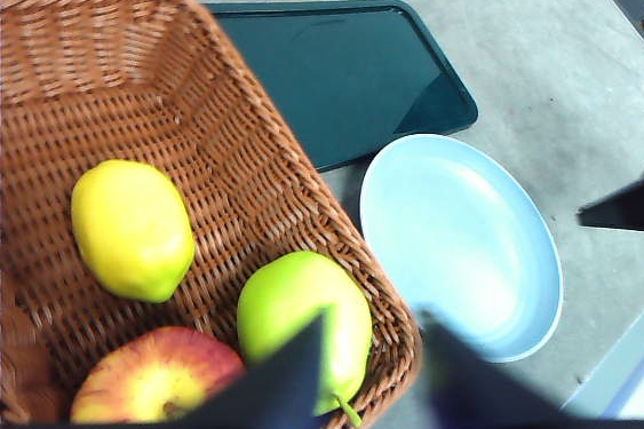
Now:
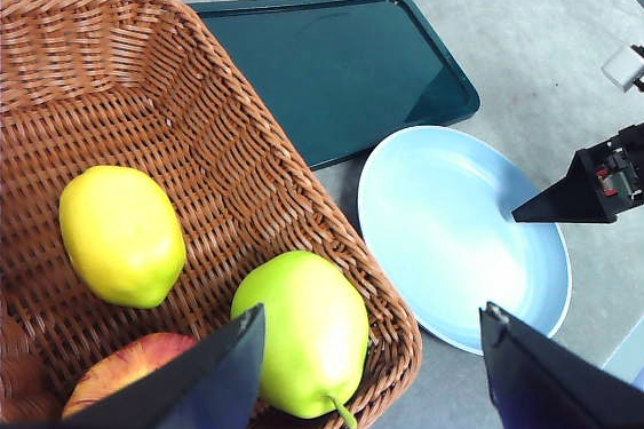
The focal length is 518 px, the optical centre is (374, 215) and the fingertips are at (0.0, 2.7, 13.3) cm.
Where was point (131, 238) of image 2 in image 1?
[144, 233]
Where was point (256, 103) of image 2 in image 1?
[266, 105]
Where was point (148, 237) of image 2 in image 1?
[160, 233]
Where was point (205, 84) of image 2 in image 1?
[216, 84]
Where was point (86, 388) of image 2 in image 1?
[99, 379]
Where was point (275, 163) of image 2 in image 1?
[282, 164]
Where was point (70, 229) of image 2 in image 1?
[82, 222]
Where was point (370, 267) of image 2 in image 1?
[373, 269]
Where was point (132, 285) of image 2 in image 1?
[141, 280]
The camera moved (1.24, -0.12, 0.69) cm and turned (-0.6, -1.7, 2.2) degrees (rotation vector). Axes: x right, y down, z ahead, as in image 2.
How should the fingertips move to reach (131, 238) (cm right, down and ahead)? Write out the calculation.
Same point in image 1: (144, 233)
Lens distortion: small
With the camera's turn undone = (144, 233) rotated by (0.6, 1.7, -2.2) degrees = (163, 236)
Shift in x = 163 - 131 = 32 px
Pixels from centre = 163 - 374 = -211 px
Depth = (focal length * move right - pixels from centre * move ahead) / shift = (518 * 1.24 - (-211) * 0.69) / 32 = (642.32 - (-145.59)) / 32 = 787.91 / 32 = 24.6 cm
Right of the camera = (x - centre x) * depth / focal length = (131 - 374) * 24.6 / 518 = -11.5 cm
Down from the camera = (y - centre y) * depth / focal length = (238 - 215) * 24.6 / 518 = 1.1 cm
From the fingertips = (right, down, depth) - fingertips = (-11.5, 1.1, 24.6) - (0.0, 2.7, 13.3) = (-11.5, -1.6, 11.3) cm
Between the fingers? no
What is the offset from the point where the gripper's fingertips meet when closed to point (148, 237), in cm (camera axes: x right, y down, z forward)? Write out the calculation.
Same point in image 1: (160, 233)
Lens distortion: small
With the camera's turn undone = (160, 233) rotated by (0.6, 1.7, -2.2) degrees = (179, 235)
Shift in x = 179 - 148 = 31 px
Pixels from centre = 179 - 374 = -195 px
Depth = (focal length * move right - pixels from centre * move ahead) / shift = (518 * 1.24 - (-195) * 0.69) / 31 = (642.32 - (-134.55)) / 31 = 776.87 / 31 = 25.1 cm
Right of the camera = (x - centre x) * depth / focal length = (148 - 374) * 25.1 / 518 = -11.0 cm
Down from the camera = (y - centre y) * depth / focal length = (237 - 215) * 25.1 / 518 = 1.1 cm
From the fingertips = (right, down, depth) - fingertips = (-11.0, 1.1, 25.1) - (0.0, 2.7, 13.3) = (-11.0, -1.6, 11.8) cm
Between the fingers? no
